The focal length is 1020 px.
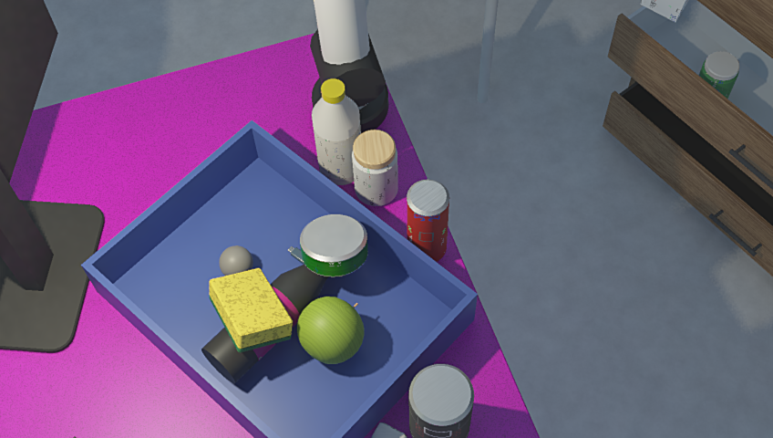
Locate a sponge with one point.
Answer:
[250, 309]

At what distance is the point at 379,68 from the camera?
1.385 meters

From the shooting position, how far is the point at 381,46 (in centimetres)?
275.9

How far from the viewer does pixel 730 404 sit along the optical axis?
2.227 metres

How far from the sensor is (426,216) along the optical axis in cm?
125.8

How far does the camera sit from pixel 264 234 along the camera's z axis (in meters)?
1.395

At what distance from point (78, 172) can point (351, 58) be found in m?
0.428

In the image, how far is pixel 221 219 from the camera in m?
1.408

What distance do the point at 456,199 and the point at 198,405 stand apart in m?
1.328

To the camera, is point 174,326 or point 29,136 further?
point 29,136

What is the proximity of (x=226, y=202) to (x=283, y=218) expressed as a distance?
0.281 ft

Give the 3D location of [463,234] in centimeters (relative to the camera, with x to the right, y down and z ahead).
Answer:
(18.5, 3.6, 245.8)

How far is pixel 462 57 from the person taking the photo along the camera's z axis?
2.734 m

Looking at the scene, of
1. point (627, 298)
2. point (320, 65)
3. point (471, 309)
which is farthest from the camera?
point (627, 298)

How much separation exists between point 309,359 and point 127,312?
0.778 ft

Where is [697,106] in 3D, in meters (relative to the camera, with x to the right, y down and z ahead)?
(0.649, -0.235, 2.138)

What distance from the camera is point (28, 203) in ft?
4.655
